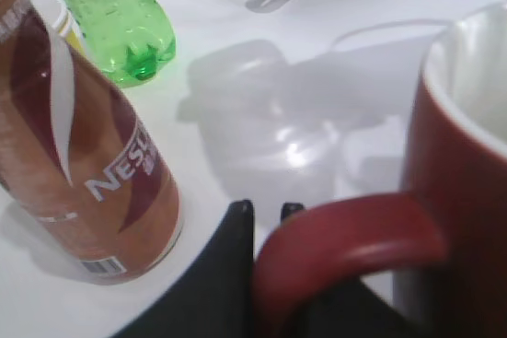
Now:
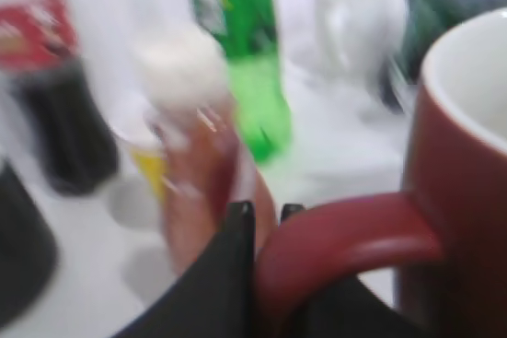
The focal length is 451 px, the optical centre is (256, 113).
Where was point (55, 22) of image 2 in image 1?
out of view
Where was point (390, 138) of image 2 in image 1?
[279, 17]
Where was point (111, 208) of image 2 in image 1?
out of view
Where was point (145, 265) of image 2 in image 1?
[27, 212]
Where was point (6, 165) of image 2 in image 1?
out of view
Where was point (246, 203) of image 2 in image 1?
on the gripper
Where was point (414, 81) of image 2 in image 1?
out of view
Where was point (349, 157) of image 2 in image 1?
[239, 46]
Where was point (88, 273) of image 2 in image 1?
out of view
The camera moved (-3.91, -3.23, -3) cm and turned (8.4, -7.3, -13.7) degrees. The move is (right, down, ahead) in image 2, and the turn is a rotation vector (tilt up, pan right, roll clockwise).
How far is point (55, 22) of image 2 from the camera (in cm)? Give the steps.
In image 1: out of view, so can't triangulate
Depth ≈ 30.2 cm
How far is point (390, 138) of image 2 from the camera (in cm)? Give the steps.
In image 1: (279, 17)
Lens distortion: small
With the camera's turn undone = (279, 17) rotated by (-8.4, 7.3, 13.7) degrees = (350, 98)
Parallax in x = 350 − 390 = -40 px
Pixels from centre = 350 − 256 = 94 px
Depth = (focal length × move right − pixels from centre × move ahead) / parallax = (451 × (-3.91) − 94 × (-3)) / (-40) = (-1763.41 − (-282)) / (-40) = -1481.41 / (-40) = 37.0 cm
